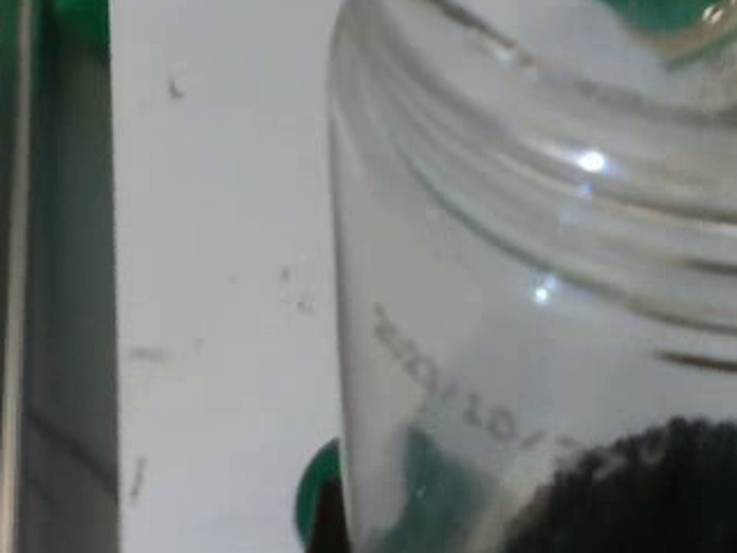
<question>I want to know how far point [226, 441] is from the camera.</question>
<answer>approx. 52.1 centimetres</answer>
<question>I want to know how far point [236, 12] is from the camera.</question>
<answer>approx. 61.7 centimetres</answer>
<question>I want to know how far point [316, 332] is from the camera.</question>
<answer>approx. 51.5 centimetres</answer>
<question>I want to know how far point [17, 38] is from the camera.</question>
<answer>approx. 82.0 centimetres</answer>
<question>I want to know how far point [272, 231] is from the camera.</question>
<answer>approx. 55.0 centimetres</answer>
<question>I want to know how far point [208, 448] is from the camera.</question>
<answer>approx. 52.5 centimetres</answer>
